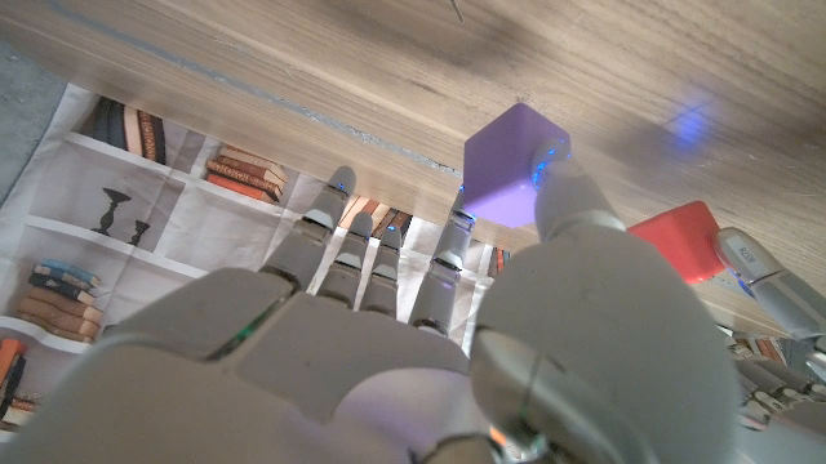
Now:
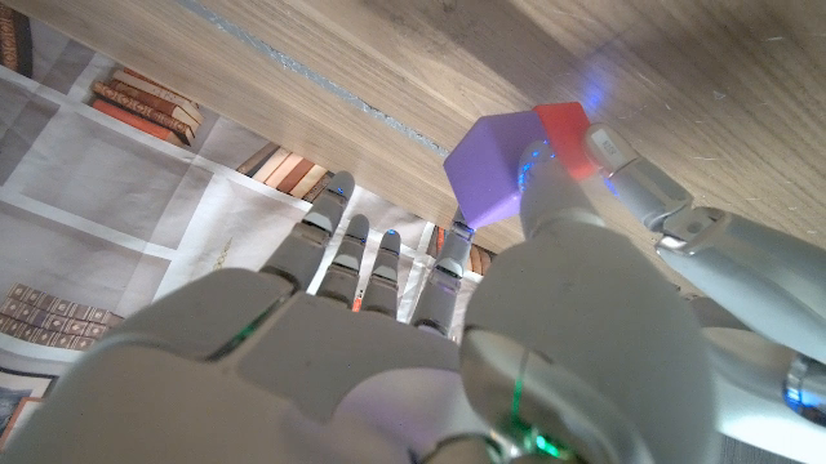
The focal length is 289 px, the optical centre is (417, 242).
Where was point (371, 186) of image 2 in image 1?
[429, 217]
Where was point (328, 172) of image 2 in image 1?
[391, 208]
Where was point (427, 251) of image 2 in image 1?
[488, 274]
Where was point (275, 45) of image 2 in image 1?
[358, 128]
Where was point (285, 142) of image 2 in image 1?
[355, 189]
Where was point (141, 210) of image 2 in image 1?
[246, 261]
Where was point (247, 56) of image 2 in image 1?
[332, 135]
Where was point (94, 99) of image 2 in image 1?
[208, 174]
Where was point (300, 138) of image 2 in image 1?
[366, 185]
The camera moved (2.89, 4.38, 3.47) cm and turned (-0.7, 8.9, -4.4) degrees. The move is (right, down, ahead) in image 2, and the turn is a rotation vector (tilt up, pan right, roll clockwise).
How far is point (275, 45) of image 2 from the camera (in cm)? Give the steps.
Match in image 1: (358, 128)
Lens distortion: small, but non-square pixels can throw off triangulation
Estimated depth ≈ 27.7 cm
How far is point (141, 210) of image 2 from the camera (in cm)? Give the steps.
Match in image 1: (246, 261)
Lens distortion: small
Corrected for the turn = (246, 261) rotated by (0.7, -8.9, 4.4) degrees = (178, 243)
Disparity in x = 178 - 141 = 37 px
Pixels from centre = 178 - 417 = -239 px
Depth = (focal length × move right - pixels from centre × move ahead) / disparity = (289 × 2.89 - (-239) × 3.47) / 37 = (835.21 - (-829.33)) / 37 = 1664.54 / 37 = 45.0 cm
